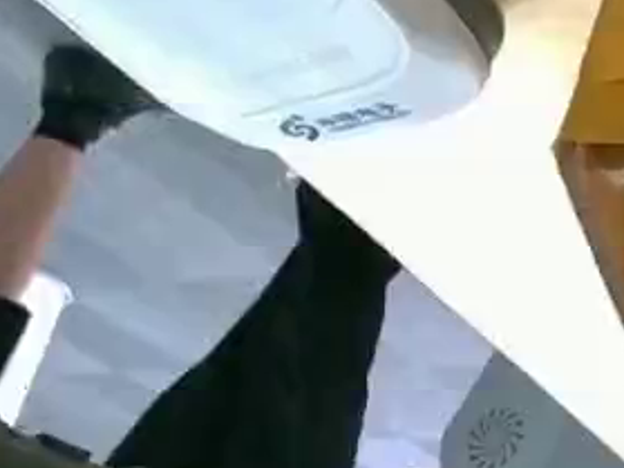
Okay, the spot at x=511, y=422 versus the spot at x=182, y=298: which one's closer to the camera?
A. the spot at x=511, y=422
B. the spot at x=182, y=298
A
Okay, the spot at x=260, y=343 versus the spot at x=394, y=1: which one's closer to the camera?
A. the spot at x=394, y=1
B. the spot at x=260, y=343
A
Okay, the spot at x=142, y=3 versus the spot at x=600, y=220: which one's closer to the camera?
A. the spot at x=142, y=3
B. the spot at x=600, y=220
B
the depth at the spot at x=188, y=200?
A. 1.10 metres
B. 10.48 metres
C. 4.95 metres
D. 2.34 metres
D
